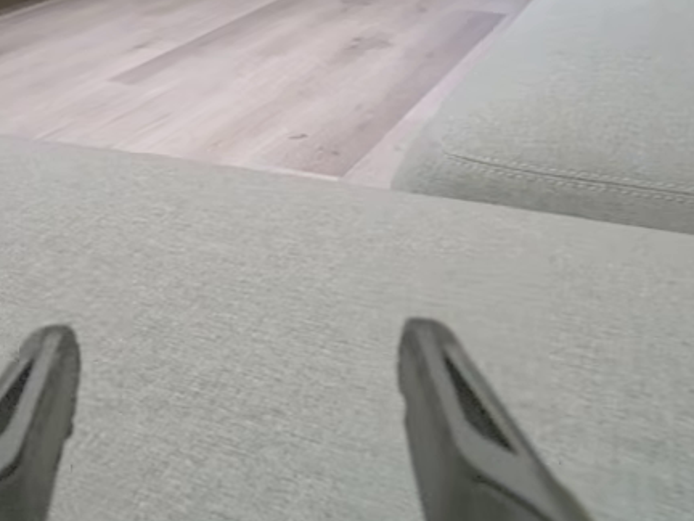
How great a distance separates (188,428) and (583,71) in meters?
0.51

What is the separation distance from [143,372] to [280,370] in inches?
1.87

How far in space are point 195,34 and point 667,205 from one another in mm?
1897

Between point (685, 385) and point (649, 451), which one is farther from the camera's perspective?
point (685, 385)

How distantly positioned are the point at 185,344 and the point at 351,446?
0.08 meters

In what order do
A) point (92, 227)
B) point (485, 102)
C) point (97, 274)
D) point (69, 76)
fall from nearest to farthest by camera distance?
point (97, 274)
point (92, 227)
point (485, 102)
point (69, 76)

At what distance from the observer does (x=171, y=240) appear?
0.36 m

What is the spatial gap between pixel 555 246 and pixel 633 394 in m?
0.11

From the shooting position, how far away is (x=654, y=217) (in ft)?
1.76

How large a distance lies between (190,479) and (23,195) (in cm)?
24.3

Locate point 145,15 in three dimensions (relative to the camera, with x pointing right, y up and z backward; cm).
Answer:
(-62.3, 75.9, -240.5)

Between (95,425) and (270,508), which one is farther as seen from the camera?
(95,425)

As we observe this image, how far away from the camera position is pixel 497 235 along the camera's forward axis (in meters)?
0.38

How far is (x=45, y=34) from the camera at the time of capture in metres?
2.25

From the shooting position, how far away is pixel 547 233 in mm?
384

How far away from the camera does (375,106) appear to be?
65.42 inches

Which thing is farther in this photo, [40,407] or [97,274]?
[97,274]

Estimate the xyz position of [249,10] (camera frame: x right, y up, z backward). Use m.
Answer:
(-0.303, 0.771, -2.447)

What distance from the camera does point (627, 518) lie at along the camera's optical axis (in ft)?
0.72

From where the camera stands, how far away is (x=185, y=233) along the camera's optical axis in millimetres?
363

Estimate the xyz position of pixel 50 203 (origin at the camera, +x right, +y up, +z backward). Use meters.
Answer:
(-0.155, 0.030, -0.399)

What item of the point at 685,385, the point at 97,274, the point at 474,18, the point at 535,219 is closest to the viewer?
the point at 685,385

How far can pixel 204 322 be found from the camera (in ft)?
0.97
